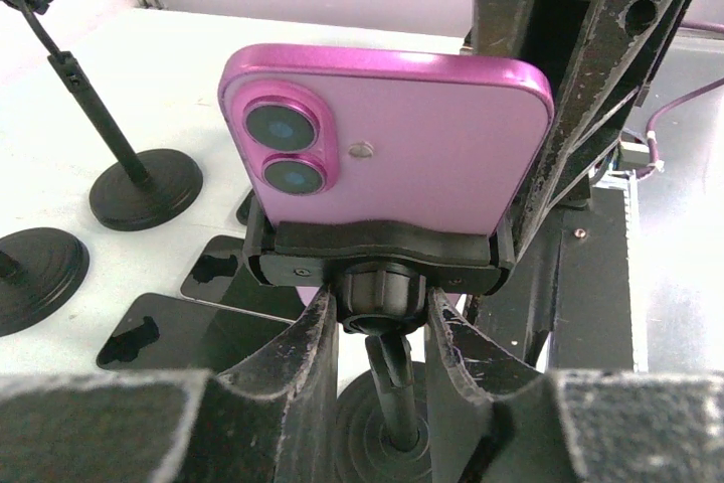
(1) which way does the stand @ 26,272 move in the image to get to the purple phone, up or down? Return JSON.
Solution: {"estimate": "up"}
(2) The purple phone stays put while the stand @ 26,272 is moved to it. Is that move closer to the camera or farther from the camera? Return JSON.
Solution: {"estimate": "closer"}
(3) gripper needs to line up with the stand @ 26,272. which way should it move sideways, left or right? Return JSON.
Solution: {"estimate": "left"}
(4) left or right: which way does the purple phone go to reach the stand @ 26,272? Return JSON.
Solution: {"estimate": "left"}
